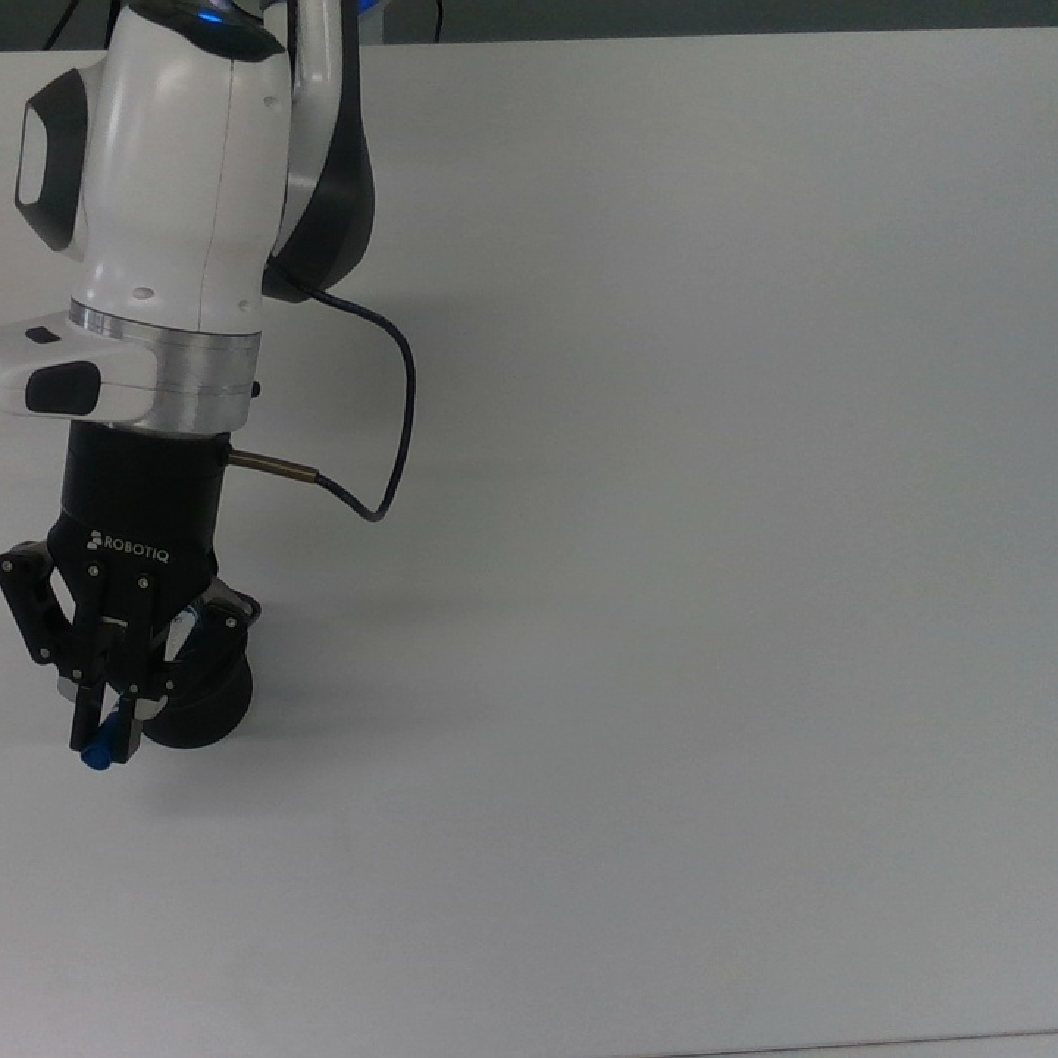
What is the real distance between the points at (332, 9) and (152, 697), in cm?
36.2
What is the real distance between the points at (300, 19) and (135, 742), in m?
0.379
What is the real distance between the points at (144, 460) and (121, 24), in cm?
18.8
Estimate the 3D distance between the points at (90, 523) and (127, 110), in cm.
18.3
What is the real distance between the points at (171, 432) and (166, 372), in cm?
3.5
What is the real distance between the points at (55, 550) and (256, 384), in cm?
12.7
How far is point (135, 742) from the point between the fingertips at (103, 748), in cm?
2.3
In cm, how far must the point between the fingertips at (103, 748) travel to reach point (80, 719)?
2.4
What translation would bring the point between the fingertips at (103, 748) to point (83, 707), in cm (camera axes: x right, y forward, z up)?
-0.6, -1.7, 2.3
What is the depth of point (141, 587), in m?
0.625
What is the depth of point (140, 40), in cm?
54.5
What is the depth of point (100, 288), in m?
0.571
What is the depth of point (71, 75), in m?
0.630
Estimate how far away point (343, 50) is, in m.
0.678
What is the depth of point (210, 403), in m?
0.588
